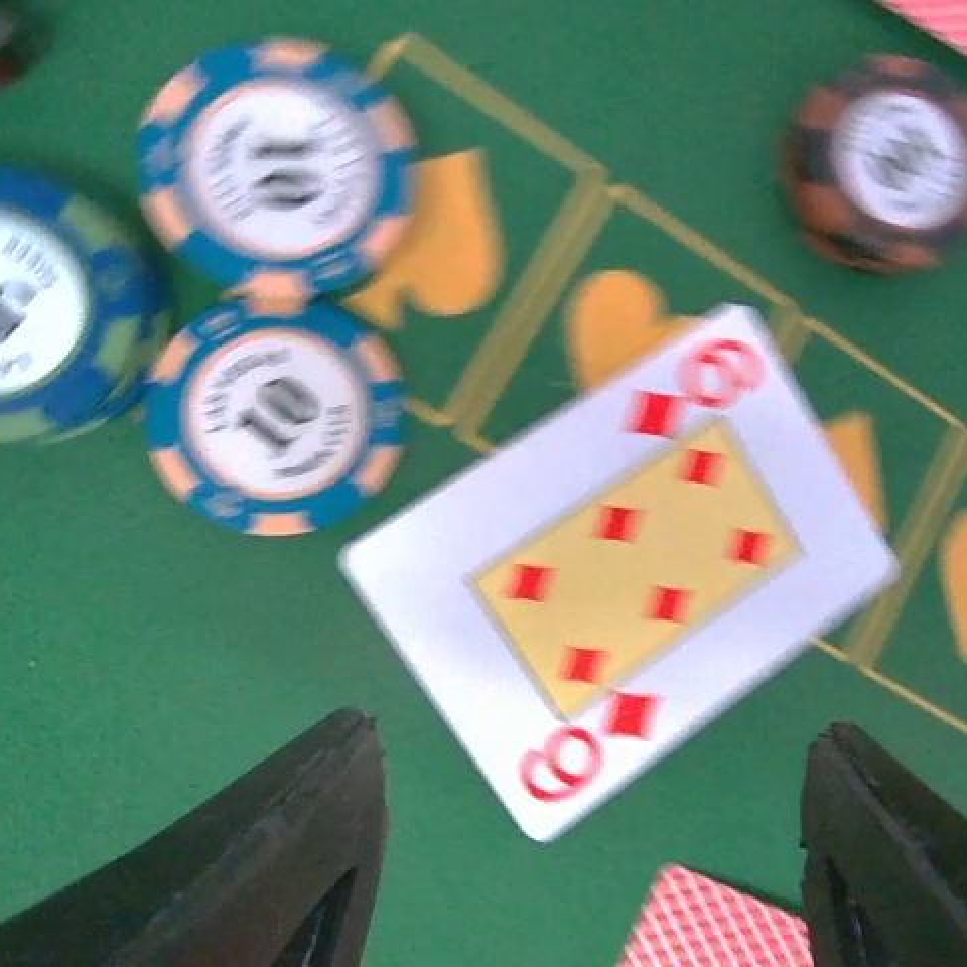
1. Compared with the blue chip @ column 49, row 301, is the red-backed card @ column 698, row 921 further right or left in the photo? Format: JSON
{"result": "right"}
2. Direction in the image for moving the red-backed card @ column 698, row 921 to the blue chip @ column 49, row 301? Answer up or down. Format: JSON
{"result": "up"}
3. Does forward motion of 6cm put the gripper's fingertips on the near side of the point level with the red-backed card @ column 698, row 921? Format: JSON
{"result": false}
